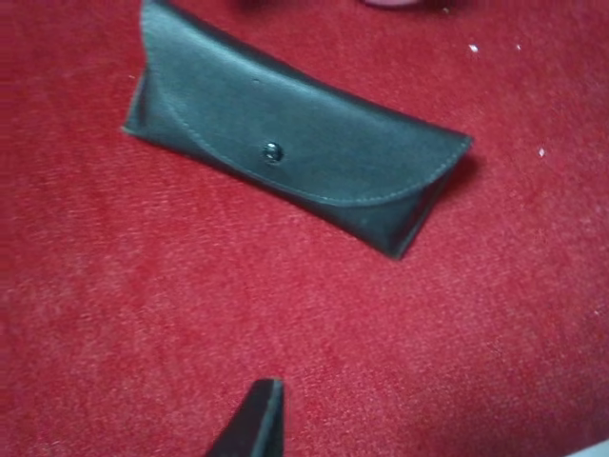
* **estimated depth of pixel (542, 210):** 12 inches
* **pixel (417, 113)–pixel (520, 156) distance:** 2 inches
* **Euclidean distance pixel (237, 326) to pixel (542, 210):** 6 inches
* **point-to-point distance pixel (73, 259)–pixel (186, 318):** 2 inches
